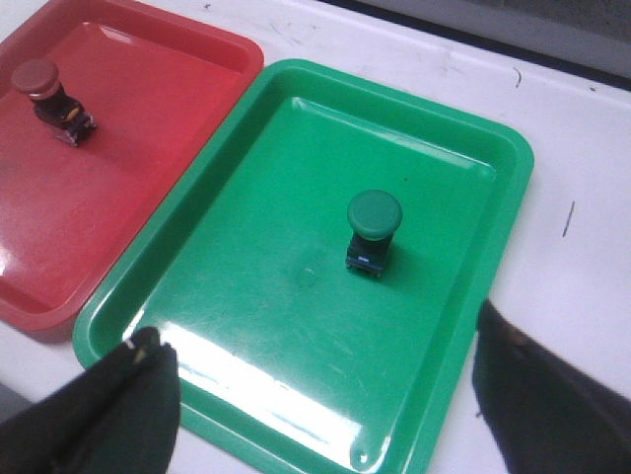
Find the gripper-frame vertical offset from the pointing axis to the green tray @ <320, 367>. down by 15.5 cm
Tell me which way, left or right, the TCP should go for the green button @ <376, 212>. right
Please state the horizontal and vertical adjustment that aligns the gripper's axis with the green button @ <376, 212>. right by 3.9 cm, down by 3.8 cm
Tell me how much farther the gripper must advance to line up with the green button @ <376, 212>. 21.8 cm
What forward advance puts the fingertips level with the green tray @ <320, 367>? 20.3 cm
